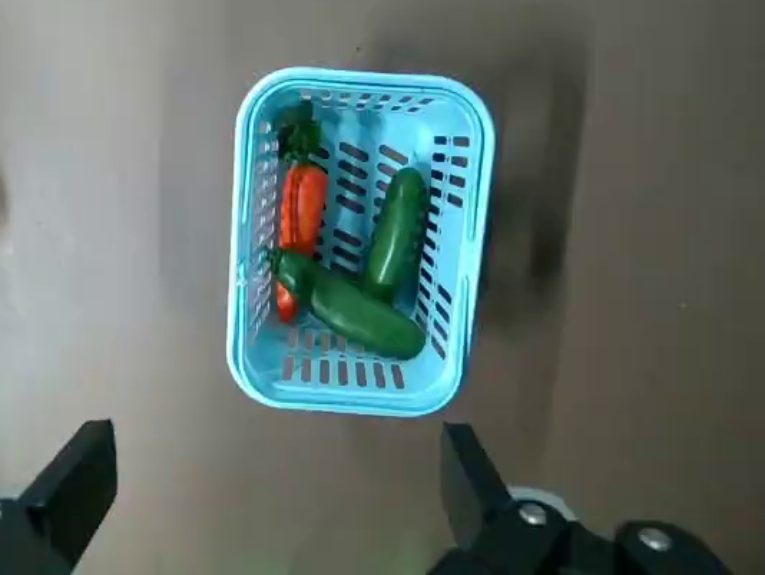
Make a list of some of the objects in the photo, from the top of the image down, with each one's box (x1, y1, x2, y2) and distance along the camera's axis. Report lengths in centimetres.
1. blue plastic basket: [228, 67, 494, 416], 56.7 cm
2. green cucumber: [360, 166, 428, 303], 54.5 cm
3. green cucumber: [271, 250, 425, 360], 52.5 cm

